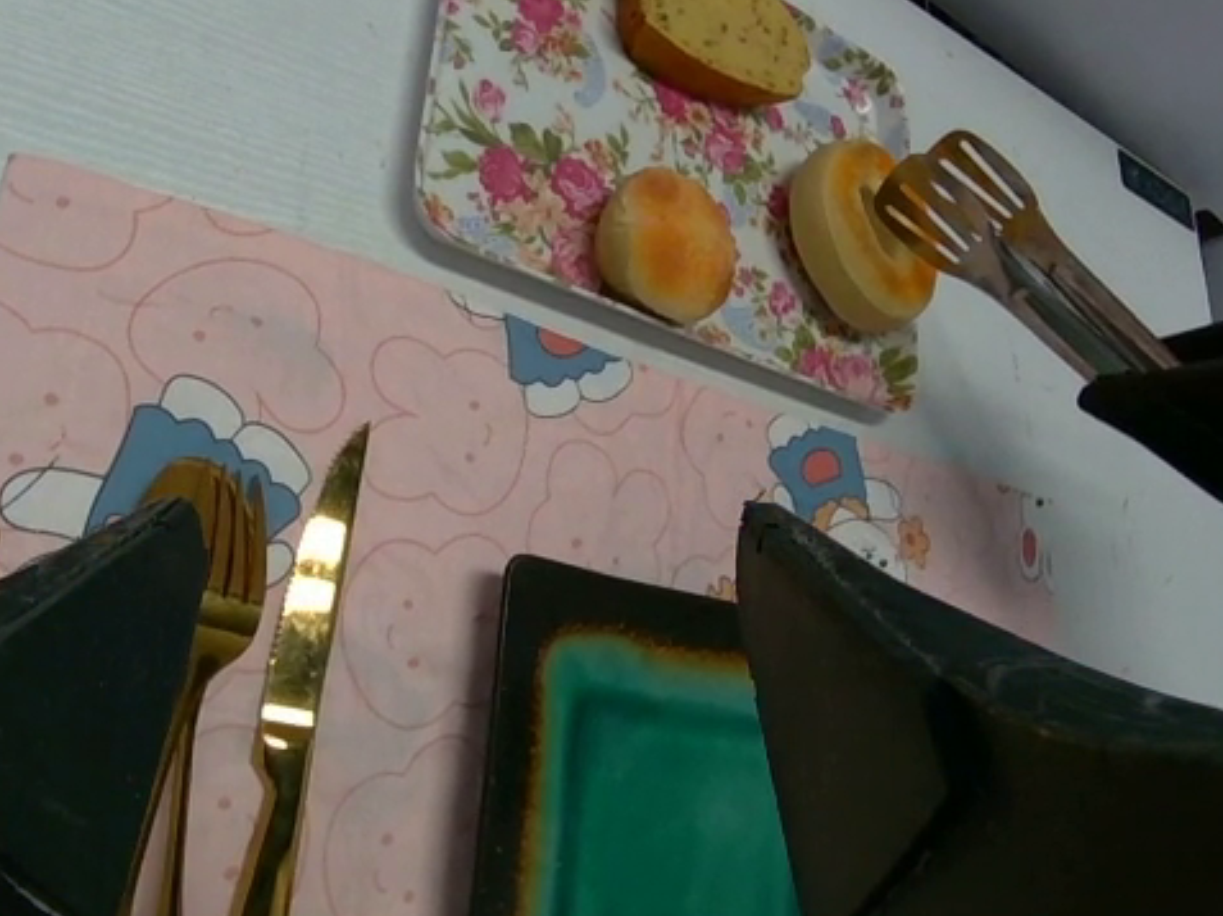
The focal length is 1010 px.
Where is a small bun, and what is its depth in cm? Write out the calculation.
Position in the image: (665, 247)
Opposite edges: (602, 211), (731, 275)
Size in the image = √((731 - 602)² + (275 - 211)²) = 144 px
Physical size ≈ 6.1 cm
Depth = focal length × physical size / size in the image = 1010 × 6.1 / 144 = 42.8 cm
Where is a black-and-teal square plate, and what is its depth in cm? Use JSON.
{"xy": [632, 860], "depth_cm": 37.0}
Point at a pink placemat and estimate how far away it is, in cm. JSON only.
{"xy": [147, 329], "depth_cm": 32.9}
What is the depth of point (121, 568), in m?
0.12
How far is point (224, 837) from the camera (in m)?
0.30
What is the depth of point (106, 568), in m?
0.11
